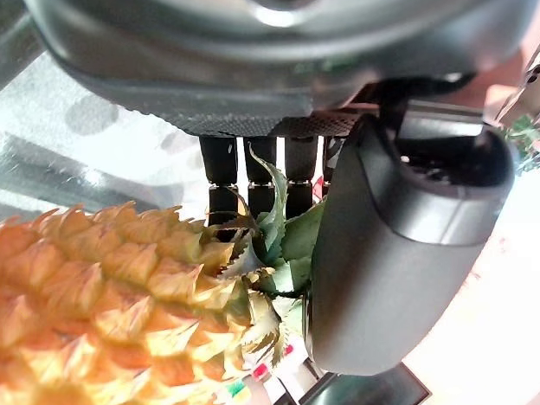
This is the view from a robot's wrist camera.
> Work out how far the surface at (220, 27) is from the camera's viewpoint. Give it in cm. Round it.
4 centimetres
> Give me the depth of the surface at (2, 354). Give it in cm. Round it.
8 centimetres
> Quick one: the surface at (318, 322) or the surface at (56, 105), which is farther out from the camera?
the surface at (56, 105)
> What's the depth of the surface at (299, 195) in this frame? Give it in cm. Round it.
15 centimetres
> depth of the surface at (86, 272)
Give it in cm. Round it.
10 centimetres
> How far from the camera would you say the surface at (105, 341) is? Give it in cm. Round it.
9 centimetres
